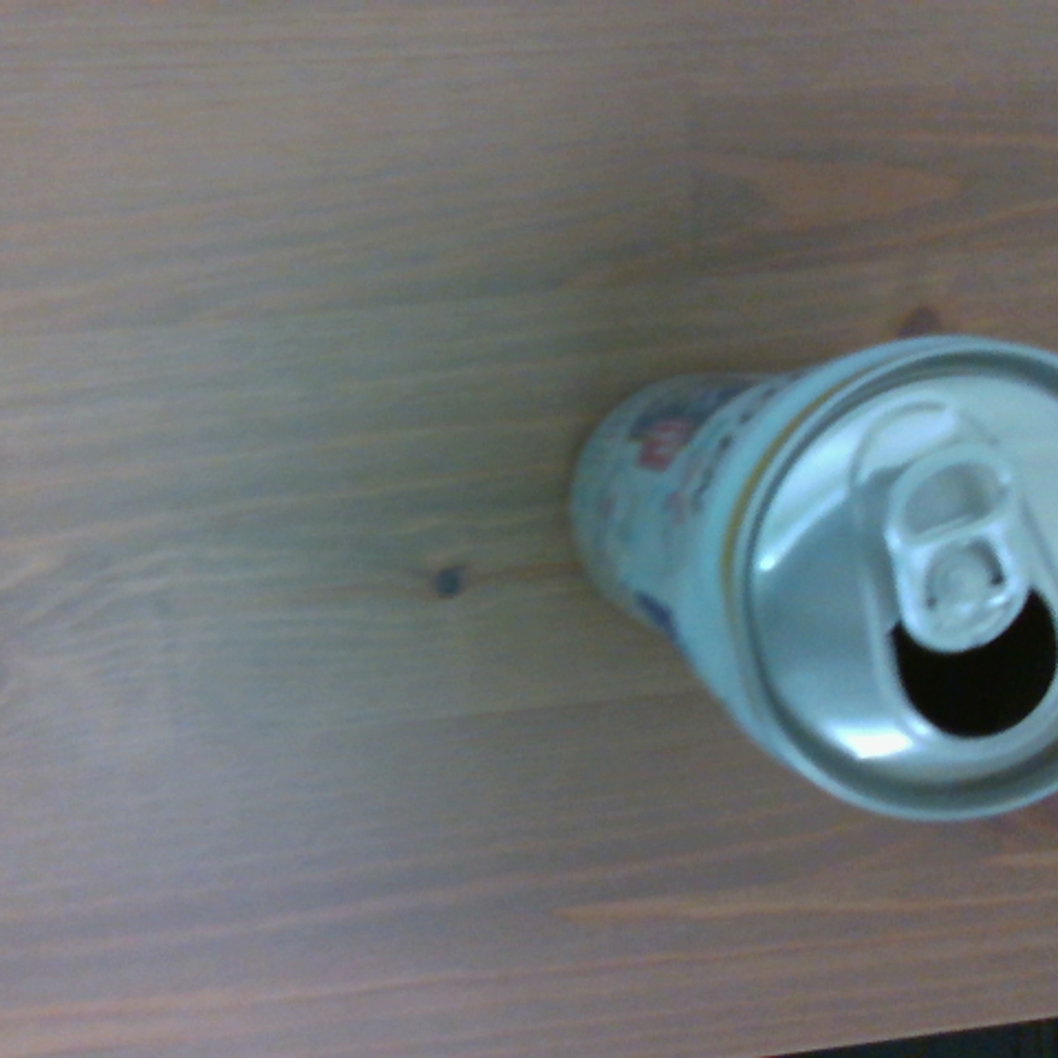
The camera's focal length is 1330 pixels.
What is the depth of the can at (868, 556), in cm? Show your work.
Actual size: about 5.2 cm
Endpoints: (868, 349), (868, 807)
Size in the image = 807 - 349 = 458 px
Distance = focal length * actual size / size in the image = 1330 * 5.2 / 458 = 15.1 cm
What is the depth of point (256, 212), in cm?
28.3
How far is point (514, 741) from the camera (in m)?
0.29
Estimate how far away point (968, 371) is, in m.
0.15
